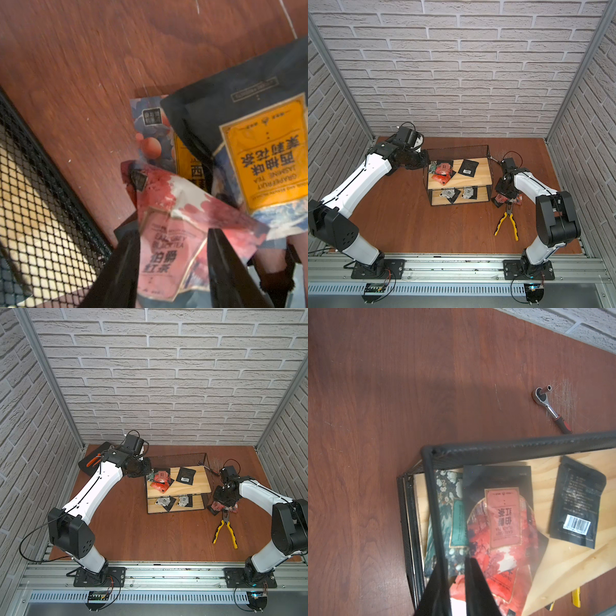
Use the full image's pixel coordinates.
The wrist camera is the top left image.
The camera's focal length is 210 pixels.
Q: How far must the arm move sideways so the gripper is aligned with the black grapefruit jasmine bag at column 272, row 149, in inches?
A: 1.6 inches to the right, roughly.
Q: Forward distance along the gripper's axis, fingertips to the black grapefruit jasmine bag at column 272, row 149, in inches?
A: About 0.7 inches, forward only.
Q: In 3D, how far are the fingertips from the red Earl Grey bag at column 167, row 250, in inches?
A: About 0.2 inches straight-line.
